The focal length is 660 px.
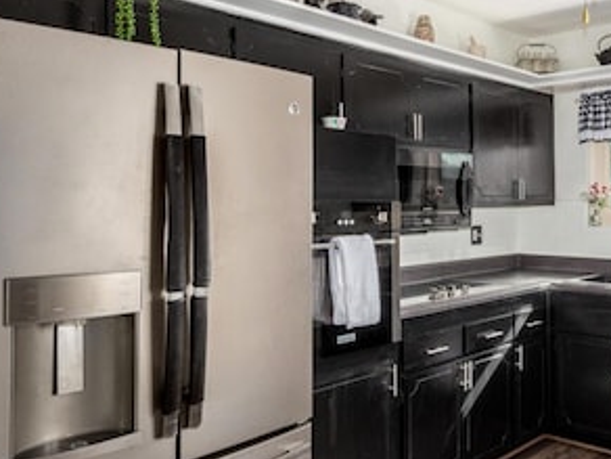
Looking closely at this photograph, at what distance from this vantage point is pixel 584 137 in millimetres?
4093

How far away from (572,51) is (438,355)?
247 cm

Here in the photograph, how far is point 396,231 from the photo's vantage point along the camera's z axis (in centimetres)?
283

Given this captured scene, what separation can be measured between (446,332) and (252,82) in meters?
1.69

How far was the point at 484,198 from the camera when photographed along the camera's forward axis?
151 inches

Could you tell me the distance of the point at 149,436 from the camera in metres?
1.79

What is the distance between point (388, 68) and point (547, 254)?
2.01 m

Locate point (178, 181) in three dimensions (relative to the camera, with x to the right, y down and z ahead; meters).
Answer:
(-0.31, -0.12, 1.78)

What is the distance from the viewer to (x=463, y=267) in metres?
4.18

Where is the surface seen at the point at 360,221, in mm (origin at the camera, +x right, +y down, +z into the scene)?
(237, -35, 2725)

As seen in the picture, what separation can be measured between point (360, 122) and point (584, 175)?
6.37ft

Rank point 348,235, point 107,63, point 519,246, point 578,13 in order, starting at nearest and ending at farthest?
point 107,63, point 348,235, point 578,13, point 519,246

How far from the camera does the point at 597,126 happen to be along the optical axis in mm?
4020

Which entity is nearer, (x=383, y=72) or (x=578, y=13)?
(x=383, y=72)

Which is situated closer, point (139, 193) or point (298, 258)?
point (139, 193)

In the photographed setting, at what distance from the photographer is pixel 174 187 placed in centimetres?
178

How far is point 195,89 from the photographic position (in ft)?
6.02

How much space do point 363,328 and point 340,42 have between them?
4.23 ft

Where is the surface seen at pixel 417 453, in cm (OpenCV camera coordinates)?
(52, 102, 301)

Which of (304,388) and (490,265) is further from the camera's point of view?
(490,265)

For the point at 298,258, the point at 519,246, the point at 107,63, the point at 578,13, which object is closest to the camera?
the point at 107,63

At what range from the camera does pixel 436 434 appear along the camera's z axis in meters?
3.10

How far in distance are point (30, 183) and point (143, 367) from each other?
516 mm
